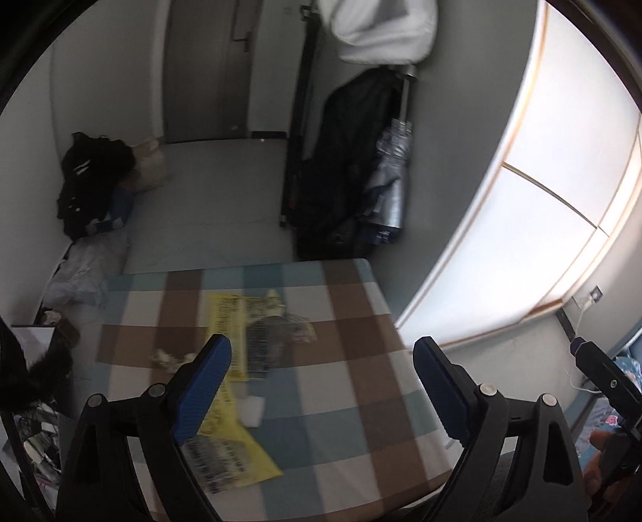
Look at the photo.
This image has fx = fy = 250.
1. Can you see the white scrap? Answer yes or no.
yes
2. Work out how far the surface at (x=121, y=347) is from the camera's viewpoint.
~24.7 cm
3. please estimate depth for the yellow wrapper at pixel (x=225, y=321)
~29.9 cm
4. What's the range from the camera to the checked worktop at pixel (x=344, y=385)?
~28.3 cm
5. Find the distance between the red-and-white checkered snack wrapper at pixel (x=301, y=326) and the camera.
not in view
